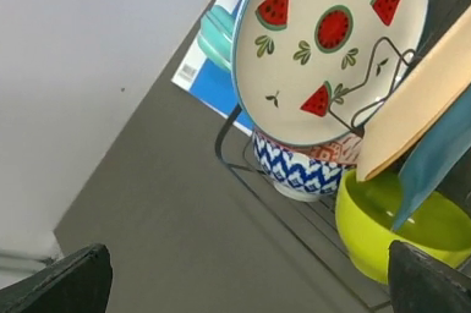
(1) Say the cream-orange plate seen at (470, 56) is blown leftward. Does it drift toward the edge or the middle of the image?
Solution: The middle
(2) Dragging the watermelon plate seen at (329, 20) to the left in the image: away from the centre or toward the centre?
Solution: Toward the centre
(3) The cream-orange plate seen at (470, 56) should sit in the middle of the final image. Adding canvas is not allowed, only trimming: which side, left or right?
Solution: Left
